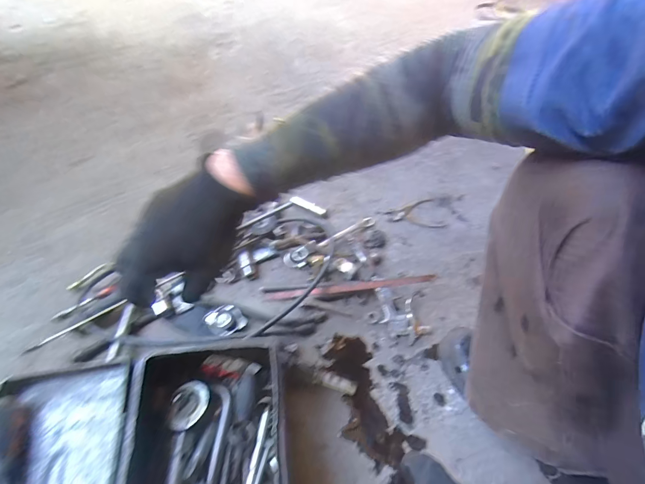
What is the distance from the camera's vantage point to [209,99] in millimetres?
935

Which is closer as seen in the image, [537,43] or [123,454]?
[537,43]

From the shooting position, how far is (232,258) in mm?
622

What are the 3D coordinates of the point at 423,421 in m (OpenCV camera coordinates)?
(0.150, 0.266, 0.509)

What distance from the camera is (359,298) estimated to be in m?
0.61

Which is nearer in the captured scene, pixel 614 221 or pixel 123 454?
pixel 614 221

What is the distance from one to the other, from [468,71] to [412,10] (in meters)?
1.32

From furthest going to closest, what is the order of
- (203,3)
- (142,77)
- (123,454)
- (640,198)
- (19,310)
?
(203,3) > (142,77) > (19,310) > (123,454) > (640,198)

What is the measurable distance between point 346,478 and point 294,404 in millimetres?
116

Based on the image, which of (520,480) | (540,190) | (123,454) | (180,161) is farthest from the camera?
(180,161)

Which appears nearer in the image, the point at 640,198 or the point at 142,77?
the point at 640,198

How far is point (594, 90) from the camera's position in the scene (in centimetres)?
18.9

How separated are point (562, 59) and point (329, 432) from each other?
497 mm

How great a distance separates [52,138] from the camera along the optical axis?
0.81 m

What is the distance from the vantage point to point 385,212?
75.2 cm

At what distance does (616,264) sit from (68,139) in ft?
3.32

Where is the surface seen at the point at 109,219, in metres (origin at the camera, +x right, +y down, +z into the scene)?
(-0.425, -0.045, 0.686)

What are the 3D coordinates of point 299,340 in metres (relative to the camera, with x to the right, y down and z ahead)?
(-0.037, 0.161, 0.560)

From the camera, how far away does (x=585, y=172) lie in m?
0.22

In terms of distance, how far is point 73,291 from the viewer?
58.0 centimetres

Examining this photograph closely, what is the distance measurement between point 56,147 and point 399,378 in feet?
2.91

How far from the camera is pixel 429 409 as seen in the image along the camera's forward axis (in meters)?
0.52

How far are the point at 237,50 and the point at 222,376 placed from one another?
1011 mm
